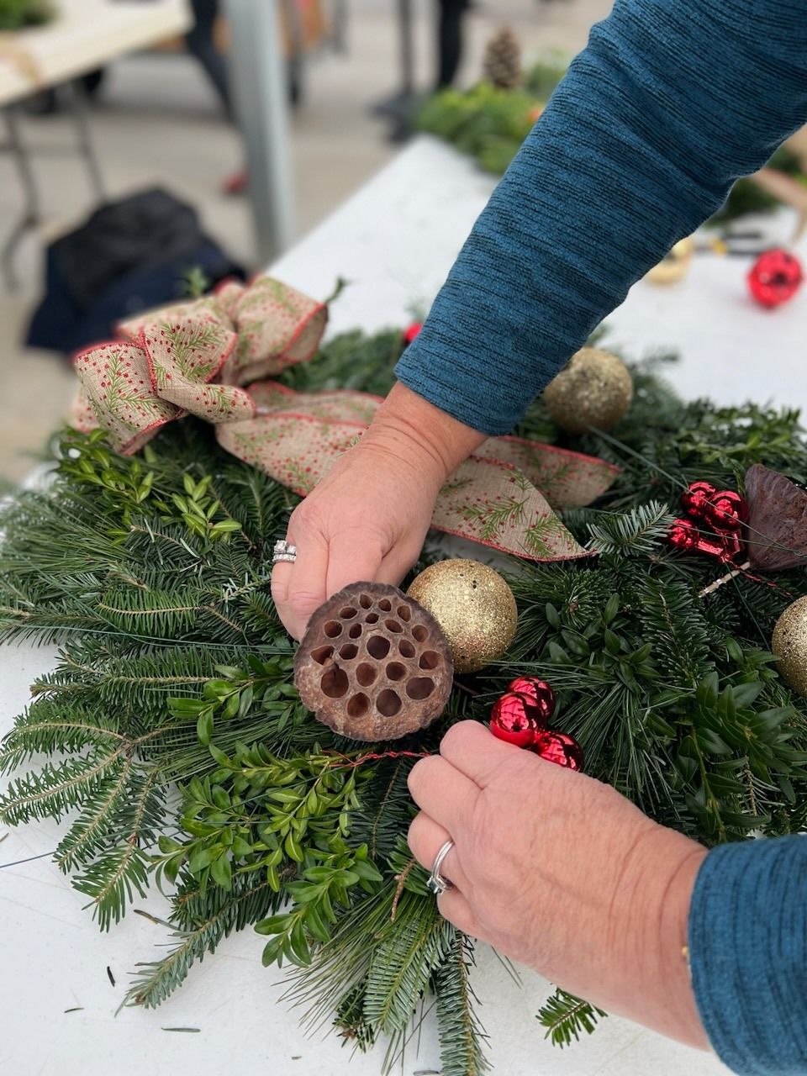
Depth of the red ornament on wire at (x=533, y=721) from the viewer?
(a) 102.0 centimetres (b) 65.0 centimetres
(b)
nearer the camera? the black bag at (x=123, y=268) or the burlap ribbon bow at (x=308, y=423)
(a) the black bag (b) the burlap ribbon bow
(b)
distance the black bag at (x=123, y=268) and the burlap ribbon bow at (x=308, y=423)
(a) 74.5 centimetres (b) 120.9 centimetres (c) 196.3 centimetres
(b)
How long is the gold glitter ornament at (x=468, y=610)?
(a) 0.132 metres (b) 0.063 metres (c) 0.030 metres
(b)
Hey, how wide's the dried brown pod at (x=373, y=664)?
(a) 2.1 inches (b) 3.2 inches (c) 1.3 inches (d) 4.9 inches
(b)
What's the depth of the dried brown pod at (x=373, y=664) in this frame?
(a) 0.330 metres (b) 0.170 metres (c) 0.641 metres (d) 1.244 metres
(c)
